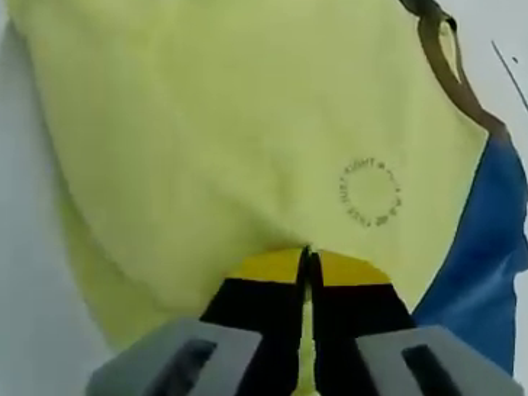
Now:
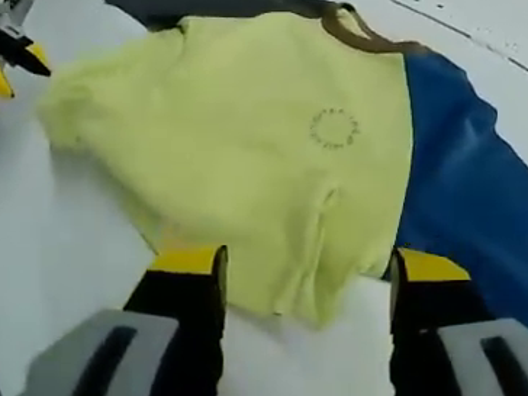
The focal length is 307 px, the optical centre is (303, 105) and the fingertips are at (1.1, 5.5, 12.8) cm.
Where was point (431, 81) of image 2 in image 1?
[496, 188]
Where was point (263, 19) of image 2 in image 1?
out of view
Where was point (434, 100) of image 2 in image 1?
[487, 216]
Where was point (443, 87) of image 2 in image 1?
[503, 203]
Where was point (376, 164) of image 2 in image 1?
[395, 268]
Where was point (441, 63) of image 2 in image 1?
[515, 166]
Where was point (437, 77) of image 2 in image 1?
[504, 185]
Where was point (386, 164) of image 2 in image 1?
[405, 273]
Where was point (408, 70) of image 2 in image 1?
[483, 158]
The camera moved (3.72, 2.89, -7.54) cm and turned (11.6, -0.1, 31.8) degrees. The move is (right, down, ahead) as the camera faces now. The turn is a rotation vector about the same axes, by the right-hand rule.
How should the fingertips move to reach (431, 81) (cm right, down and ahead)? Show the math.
Match in image 1: (496, 188)
Lens distortion: too large to triangulate
Depth by eye ≈ 22.7 cm
Right of the camera ≈ 10.1 cm
Down from the camera ≈ -1.9 cm
Offset = (right, down, depth) − fingertips = (10.1, -1.9, 22.7) − (1.1, 5.5, 12.8) = (9.0, -7.4, 9.9) cm
Would closing now pinch that exact spot? no
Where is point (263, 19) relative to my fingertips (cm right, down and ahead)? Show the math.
Match in image 1: out of view, so can't triangulate
Depth by eye ≈ 31.0 cm
Right of the camera ≈ -4.2 cm
Down from the camera ≈ -9.0 cm
Offset = (right, down, depth) − fingertips = (-4.2, -9.0, 31.0) − (1.1, 5.5, 12.8) = (-5.3, -14.5, 18.2) cm
Would closing now pinch that exact spot? no
